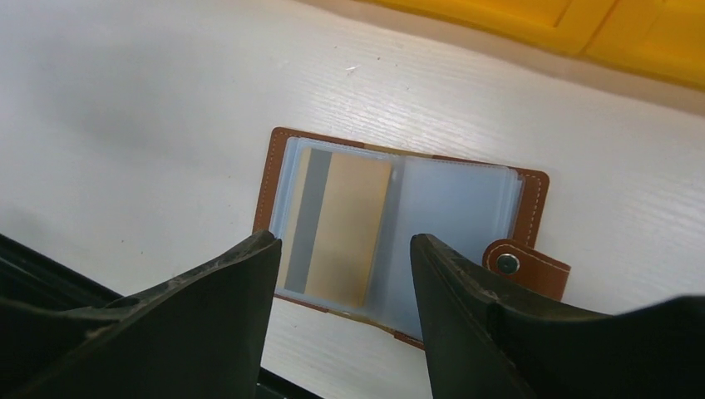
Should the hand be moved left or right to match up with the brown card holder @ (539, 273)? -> right
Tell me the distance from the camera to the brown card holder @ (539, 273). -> 17.7 centimetres
